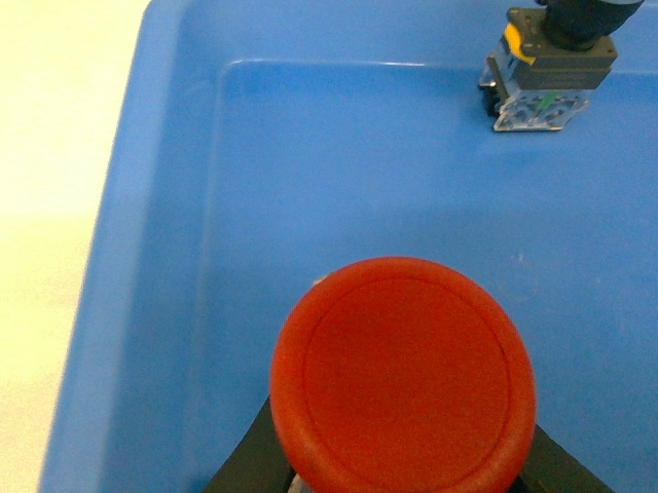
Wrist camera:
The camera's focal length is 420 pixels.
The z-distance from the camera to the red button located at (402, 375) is 0.064 m.
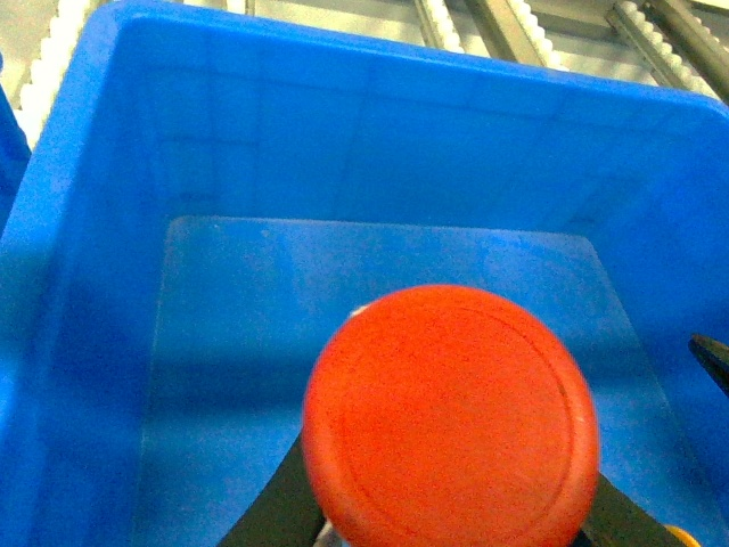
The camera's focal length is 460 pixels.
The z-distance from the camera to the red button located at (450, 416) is 0.062 m.
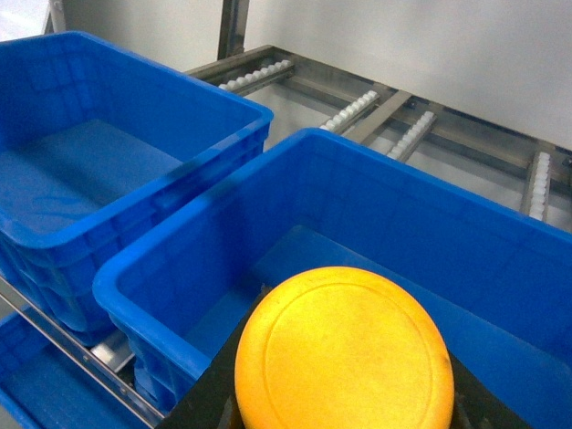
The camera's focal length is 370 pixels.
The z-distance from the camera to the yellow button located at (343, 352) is 0.064 m.
